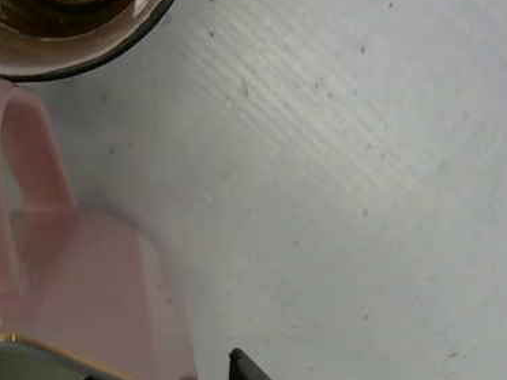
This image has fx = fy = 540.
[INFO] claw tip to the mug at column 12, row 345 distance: 6.8 centimeters.
